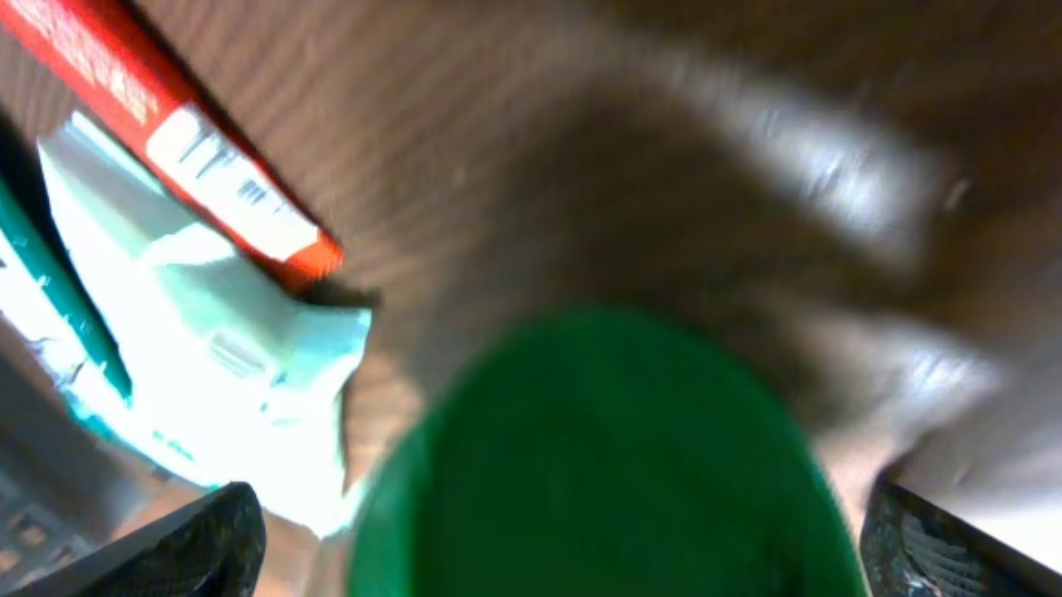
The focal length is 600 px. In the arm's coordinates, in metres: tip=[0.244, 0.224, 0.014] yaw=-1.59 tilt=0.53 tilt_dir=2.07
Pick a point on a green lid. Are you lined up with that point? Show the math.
Green lid: at (649, 495)
Spot straight below the gripper: (623, 420)
Error right in the picture ≈ 0.013 m
Error up in the picture ≈ 0.013 m, after correcting for the viewing angle (in raw pixels, the point is below the landing spot)
Picture right, in the arm's axes = (cos(yaw), sin(yaw)) = (cos(-1.59), sin(-1.59)) = (-0.019, -1.000)
Picture up, in the arm's axes = (-sin(yaw), cos(yaw)) = (1.000, -0.019)
Move = error right × picture right + error up × picture up = 0.013 × (-0.019, -1.000) + 0.013 × (1.000, -0.019) = (0.013, -0.013) m
Goal = tip + move = (0.244, 0.224) + (0.013, -0.013) = (0.257, 0.211) m
Distance to move = √(0.013² + (-0.013)²) = 0.018 m
Lined up (within 0.02 m)? 0.018 < 0.02, so yes
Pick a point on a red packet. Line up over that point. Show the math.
Red packet: at (75, 28)
Spot straight below the gripper: (623, 420)
Error right in the picture ≈ -0.106 m
Error up in the picture ≈ 0.060 m
Picture right, in the arm's axes = (cos(yaw), sin(yaw)) = (cos(-1.59), sin(-1.59)) = (-0.019, -1.000)
Picture up, in the arm's axes = (-sin(yaw), cos(yaw)) = (1.000, -0.019)
Move = error right × picture right + error up × picture up = -0.106 × (-0.019, -1.000) + 0.060 × (1.000, -0.019) = (0.062, 0.105) m
Goal = tip + move = (0.244, 0.224) + (0.062, 0.105) = (0.306, 0.329) m
Distance to move = √(0.062² + 0.105²) = 0.122 m
Lined up already (within 0.02 m)? 0.122 ≥ 0.02, so no
